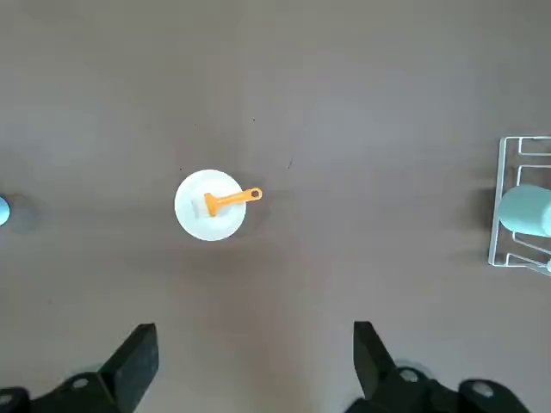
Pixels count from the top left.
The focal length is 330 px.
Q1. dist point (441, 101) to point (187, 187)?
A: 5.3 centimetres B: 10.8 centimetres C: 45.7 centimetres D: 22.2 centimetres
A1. C: 45.7 centimetres

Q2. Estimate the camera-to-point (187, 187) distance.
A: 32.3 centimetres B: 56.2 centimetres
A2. B: 56.2 centimetres

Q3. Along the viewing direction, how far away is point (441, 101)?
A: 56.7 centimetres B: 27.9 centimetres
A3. A: 56.7 centimetres

